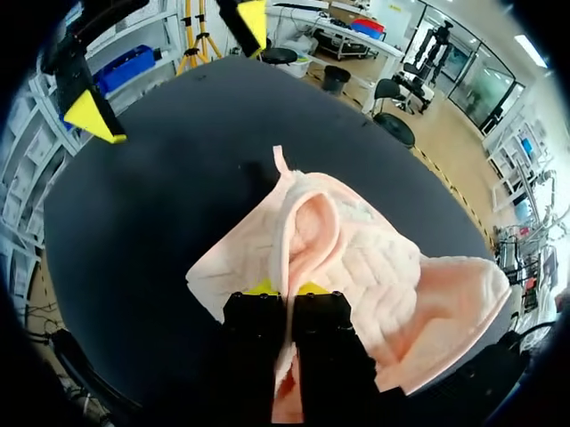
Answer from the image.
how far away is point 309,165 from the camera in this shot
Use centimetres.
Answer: 23.6cm.
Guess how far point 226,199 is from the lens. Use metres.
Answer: 0.203m.
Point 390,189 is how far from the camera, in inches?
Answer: 9.4in.
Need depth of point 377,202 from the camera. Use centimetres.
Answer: 22.6cm.
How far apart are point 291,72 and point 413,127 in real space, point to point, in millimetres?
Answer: 1480mm.
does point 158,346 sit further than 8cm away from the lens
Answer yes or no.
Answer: Yes.
